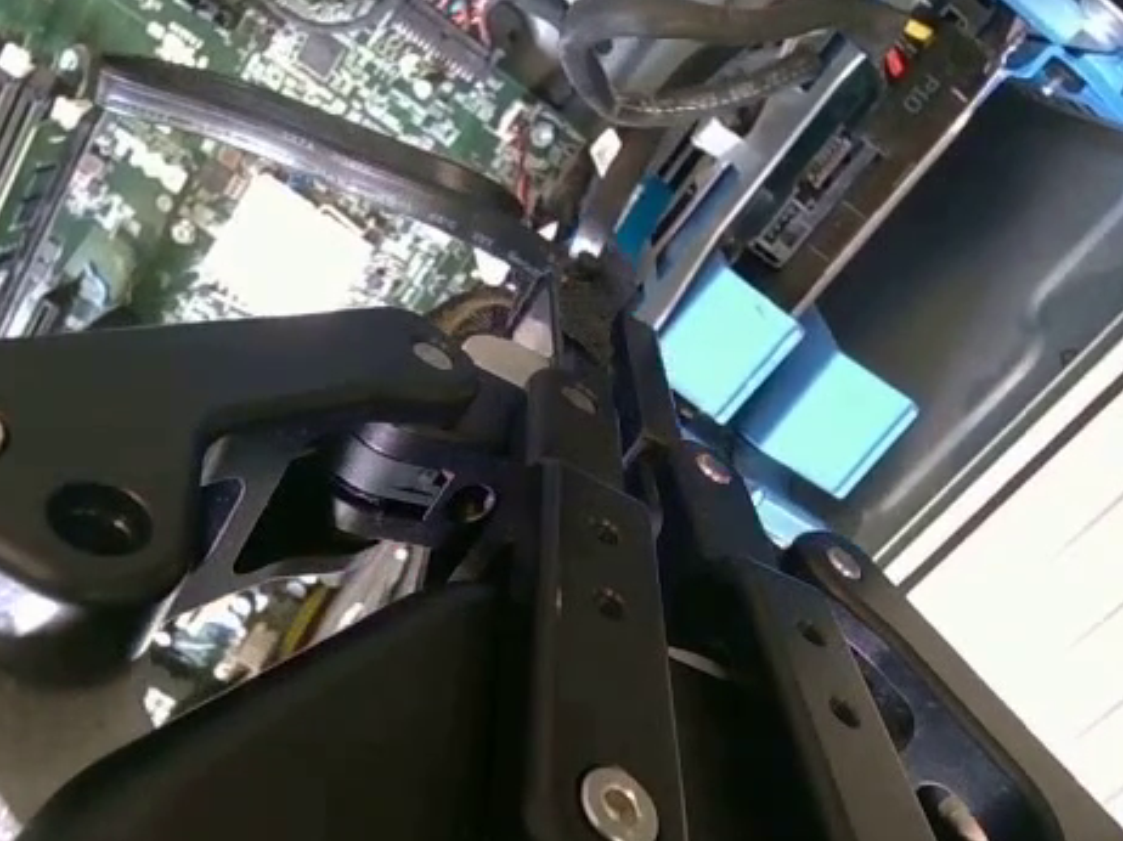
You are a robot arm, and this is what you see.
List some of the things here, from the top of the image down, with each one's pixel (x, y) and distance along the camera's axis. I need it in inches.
blue plastic latch: [723, 343]; 7.5 in
blue plastic latch: [825, 416]; 7.7 in

